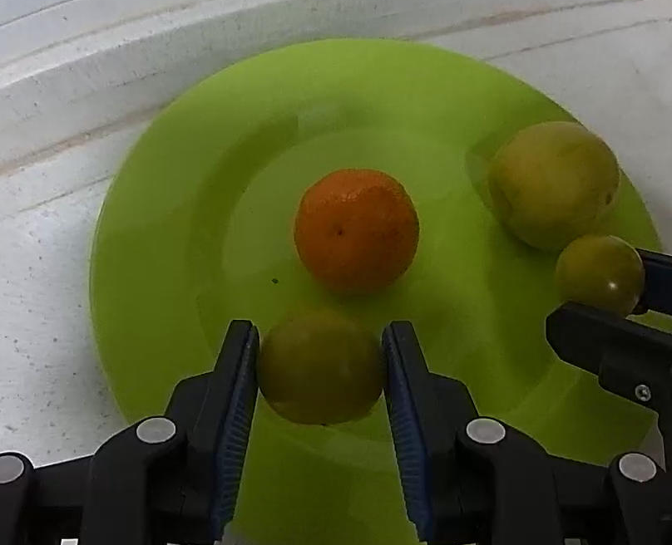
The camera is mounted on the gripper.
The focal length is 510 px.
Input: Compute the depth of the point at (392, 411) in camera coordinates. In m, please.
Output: ~0.106 meters
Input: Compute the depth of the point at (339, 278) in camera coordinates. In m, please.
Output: ~0.162 meters
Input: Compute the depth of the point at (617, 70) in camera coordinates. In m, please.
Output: ~0.276 meters
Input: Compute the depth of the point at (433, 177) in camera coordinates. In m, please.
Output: ~0.209 meters
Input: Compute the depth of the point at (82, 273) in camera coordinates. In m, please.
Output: ~0.178 meters
